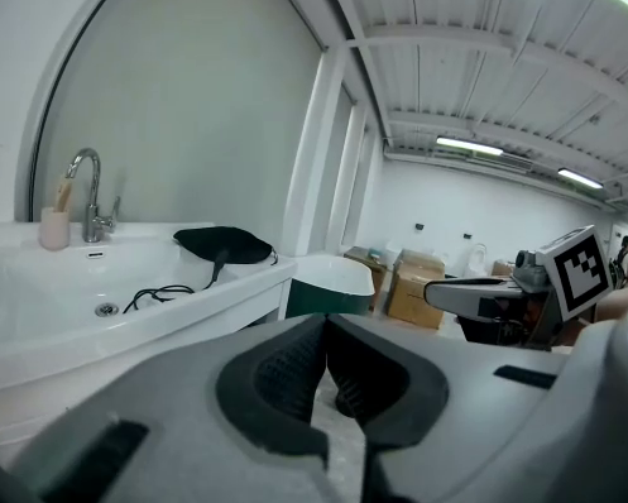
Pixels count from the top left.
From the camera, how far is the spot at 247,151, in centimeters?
102 cm
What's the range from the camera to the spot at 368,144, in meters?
2.88 m
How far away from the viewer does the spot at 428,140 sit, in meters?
3.20 m
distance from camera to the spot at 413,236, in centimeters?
414 cm
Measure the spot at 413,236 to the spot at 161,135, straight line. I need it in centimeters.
464 cm
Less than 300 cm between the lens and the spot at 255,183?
yes
